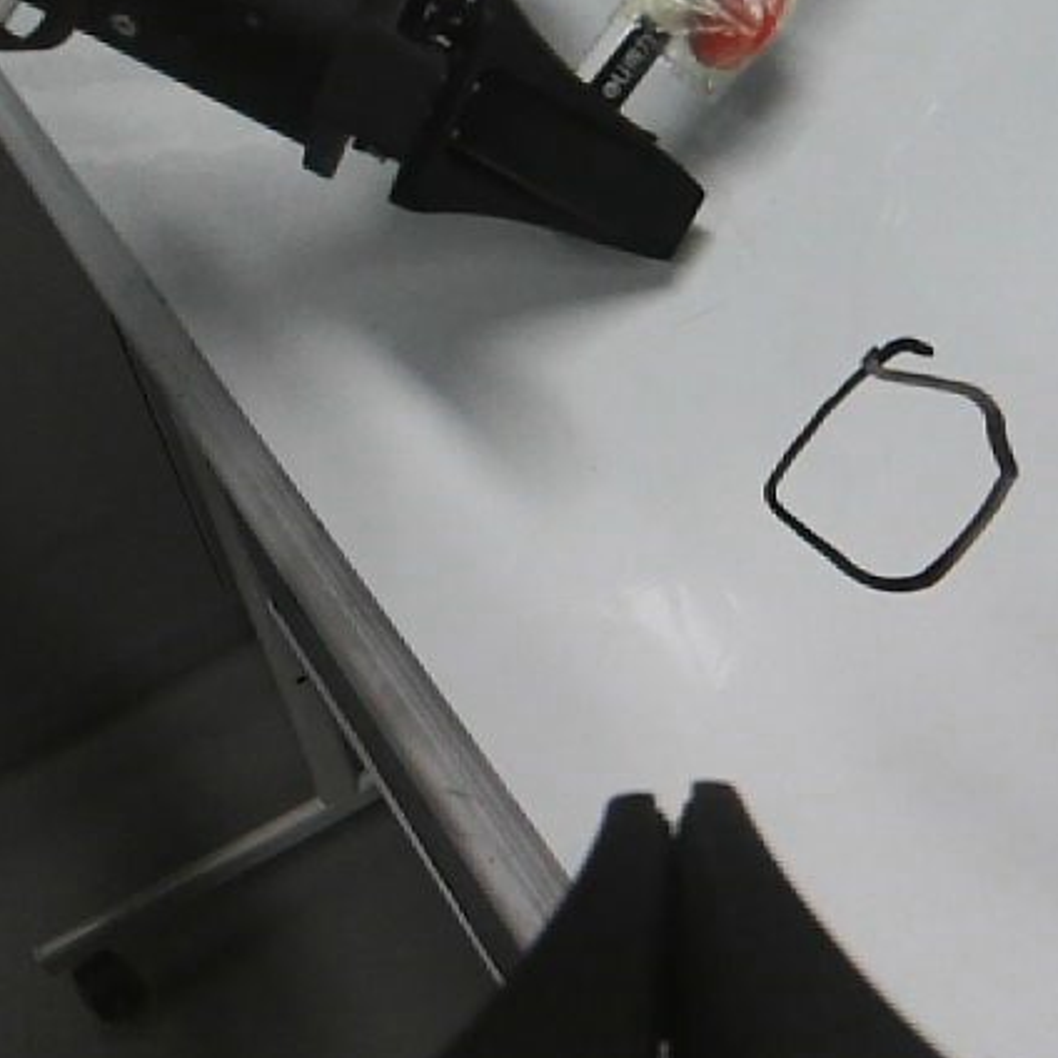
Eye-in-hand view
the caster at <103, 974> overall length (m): 0.07
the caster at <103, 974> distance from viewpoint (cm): 119
